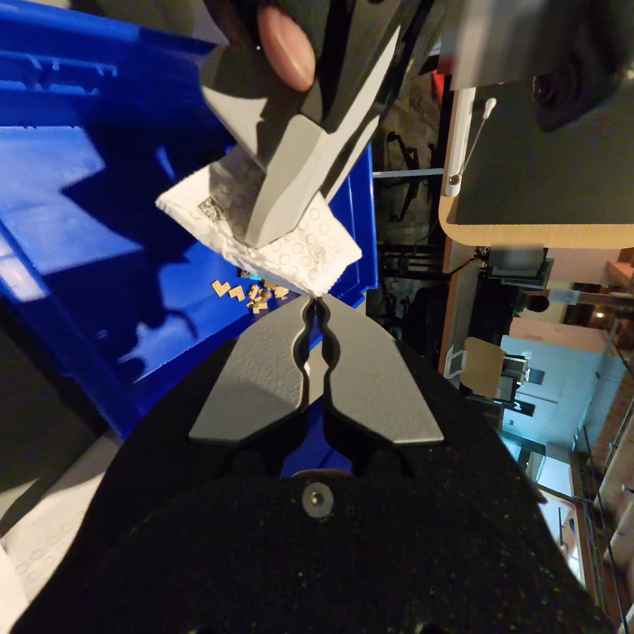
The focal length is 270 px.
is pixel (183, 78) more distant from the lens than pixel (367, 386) Yes
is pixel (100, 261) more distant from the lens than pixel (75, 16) Yes
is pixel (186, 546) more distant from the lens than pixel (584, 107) No
